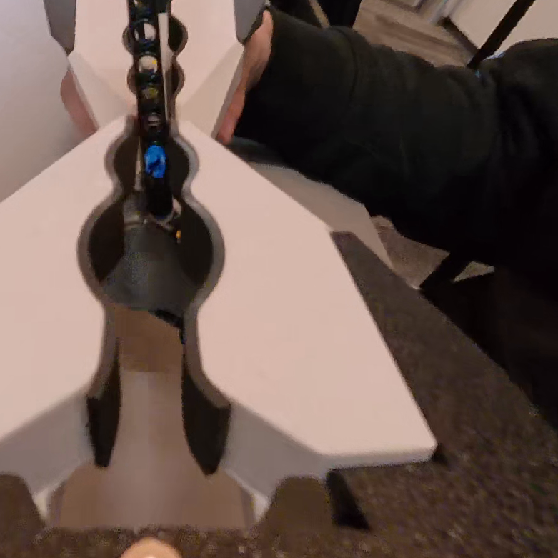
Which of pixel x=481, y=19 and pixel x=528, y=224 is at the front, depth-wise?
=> pixel x=528, y=224
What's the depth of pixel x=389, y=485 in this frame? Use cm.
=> 7.0
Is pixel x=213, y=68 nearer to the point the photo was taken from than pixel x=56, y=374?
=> No
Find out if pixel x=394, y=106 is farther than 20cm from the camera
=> Yes
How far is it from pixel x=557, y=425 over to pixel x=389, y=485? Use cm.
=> 28.6
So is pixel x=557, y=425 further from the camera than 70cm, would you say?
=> No
